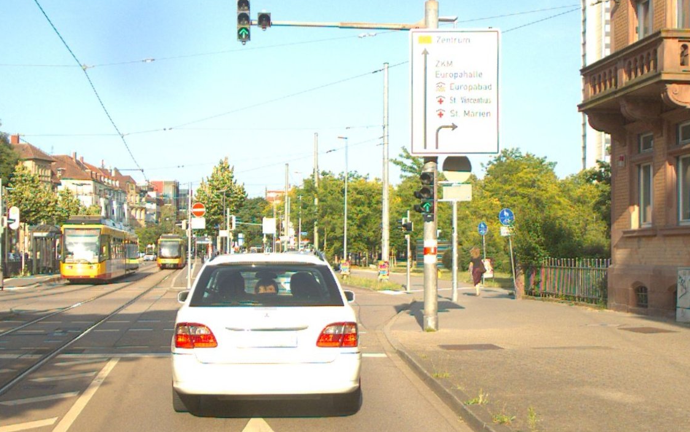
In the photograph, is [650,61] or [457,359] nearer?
[457,359]

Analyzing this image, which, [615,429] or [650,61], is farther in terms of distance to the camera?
[650,61]

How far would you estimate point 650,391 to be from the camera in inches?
395

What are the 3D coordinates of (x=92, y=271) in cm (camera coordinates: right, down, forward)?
(-1289, 269, 5009)

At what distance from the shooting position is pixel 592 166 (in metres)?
59.3

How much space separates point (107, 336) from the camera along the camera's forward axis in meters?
18.0

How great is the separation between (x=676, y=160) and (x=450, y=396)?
44.0 ft

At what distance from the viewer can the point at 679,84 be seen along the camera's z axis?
66.1 feet

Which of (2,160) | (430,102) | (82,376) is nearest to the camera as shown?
(82,376)

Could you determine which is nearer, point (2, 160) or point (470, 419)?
point (470, 419)

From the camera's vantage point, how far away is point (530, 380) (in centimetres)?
1089

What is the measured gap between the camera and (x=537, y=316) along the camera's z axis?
2271 centimetres

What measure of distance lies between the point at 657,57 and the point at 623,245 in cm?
520

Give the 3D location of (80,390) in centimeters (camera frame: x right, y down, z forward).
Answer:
(-295, 186, 1093)

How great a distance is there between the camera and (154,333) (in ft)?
61.2

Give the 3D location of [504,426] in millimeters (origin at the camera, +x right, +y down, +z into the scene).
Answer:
(1311, 1640, 8141)

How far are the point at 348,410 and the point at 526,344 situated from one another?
738 cm

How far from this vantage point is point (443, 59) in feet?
65.4

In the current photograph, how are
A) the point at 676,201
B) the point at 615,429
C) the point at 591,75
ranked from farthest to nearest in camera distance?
the point at 591,75, the point at 676,201, the point at 615,429

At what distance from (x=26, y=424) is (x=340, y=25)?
12.9 metres

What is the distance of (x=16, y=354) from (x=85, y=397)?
5066mm

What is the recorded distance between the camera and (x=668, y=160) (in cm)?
2192

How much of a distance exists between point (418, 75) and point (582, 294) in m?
9.89
